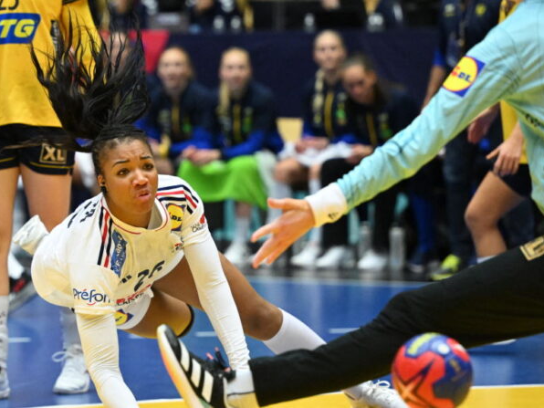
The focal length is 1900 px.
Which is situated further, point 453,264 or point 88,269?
point 453,264

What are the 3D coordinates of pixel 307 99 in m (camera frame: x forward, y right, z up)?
(16.77, 0.31, 0.92)

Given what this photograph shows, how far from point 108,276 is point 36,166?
186 centimetres

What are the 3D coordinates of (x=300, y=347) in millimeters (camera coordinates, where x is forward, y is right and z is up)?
(7514, 114, -567)

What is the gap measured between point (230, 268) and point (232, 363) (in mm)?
608

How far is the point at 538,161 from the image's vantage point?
603 cm

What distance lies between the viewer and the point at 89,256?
6775mm

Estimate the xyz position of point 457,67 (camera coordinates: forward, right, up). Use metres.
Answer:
(5.86, 0.57, 0.42)

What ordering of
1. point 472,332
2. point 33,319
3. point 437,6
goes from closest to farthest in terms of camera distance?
point 472,332 → point 33,319 → point 437,6

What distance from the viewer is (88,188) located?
56.2ft

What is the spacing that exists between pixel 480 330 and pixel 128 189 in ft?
4.93

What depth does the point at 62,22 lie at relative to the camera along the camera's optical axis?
28.6ft

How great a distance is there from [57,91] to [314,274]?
8.75 metres

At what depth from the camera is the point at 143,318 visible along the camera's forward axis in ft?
26.0

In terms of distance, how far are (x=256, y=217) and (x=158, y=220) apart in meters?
10.9

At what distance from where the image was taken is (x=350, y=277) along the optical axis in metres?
15.4

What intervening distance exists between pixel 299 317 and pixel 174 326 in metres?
3.67

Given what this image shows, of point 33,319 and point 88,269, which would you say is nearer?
point 88,269

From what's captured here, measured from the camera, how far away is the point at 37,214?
8.52 m

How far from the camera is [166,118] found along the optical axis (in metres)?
17.2

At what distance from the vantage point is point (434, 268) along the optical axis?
624 inches

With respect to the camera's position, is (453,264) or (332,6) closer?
(453,264)

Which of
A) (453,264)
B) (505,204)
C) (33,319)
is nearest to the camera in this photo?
(505,204)
